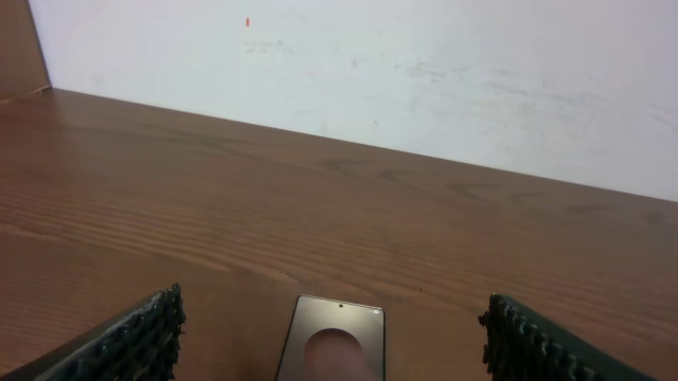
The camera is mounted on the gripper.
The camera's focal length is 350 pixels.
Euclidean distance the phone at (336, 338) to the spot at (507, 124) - 483 mm
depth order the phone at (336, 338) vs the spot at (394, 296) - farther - the spot at (394, 296)
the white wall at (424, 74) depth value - 558 mm
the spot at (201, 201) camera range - 406 mm
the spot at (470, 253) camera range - 403 mm
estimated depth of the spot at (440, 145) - 614 mm
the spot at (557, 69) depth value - 540 mm
